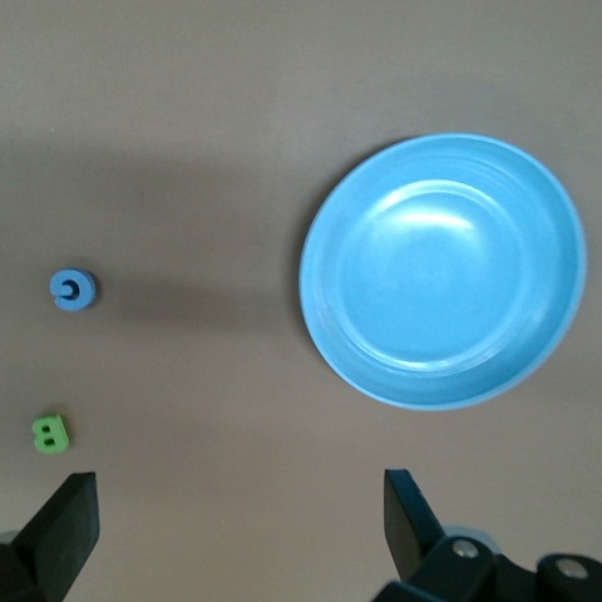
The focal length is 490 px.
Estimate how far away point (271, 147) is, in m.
0.340
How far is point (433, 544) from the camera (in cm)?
11.0
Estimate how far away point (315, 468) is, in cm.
40.8
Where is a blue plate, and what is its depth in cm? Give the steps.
Pixel: (443, 264)
Edge pixels: (301, 272), (585, 272)
Apparent span = 585 - 301 = 284 px
Real span ≈ 19.7 cm
Distance from the camera = focal length * real span / apparent span = 490 * 19.7 / 284 = 34.0 cm
